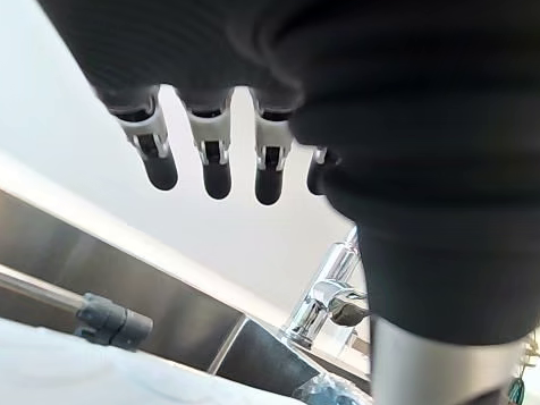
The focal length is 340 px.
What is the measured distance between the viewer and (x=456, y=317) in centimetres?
5.5

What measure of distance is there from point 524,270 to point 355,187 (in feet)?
0.092

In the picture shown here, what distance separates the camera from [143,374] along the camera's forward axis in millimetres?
96

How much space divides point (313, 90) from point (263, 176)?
0.140m

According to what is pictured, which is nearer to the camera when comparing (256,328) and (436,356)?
(436,356)

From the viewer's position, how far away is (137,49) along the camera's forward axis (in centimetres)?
7.3

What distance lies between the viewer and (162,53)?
7.4 centimetres

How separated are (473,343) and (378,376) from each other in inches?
0.76

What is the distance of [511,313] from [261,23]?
62 millimetres

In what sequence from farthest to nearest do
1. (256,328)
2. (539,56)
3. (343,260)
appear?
(343,260) → (256,328) → (539,56)

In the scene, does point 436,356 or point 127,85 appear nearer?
point 436,356

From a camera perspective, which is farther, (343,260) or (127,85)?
(343,260)

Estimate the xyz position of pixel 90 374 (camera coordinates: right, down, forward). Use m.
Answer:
(-0.049, 0.047, 0.089)

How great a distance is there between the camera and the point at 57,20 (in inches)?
2.81

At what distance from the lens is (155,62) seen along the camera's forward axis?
0.077 meters

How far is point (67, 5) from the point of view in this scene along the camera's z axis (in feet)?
0.212

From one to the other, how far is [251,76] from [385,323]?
0.060 metres

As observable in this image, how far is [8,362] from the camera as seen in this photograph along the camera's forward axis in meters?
0.083

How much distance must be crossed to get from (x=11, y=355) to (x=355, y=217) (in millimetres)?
93

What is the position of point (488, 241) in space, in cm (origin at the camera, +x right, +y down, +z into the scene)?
(3.1, 0.6, 5.0)

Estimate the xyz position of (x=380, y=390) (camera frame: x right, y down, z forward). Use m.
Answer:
(0.022, 0.038, 0.066)

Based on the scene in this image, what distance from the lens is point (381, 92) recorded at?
0.167 feet

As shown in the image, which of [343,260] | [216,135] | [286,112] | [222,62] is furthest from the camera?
[343,260]
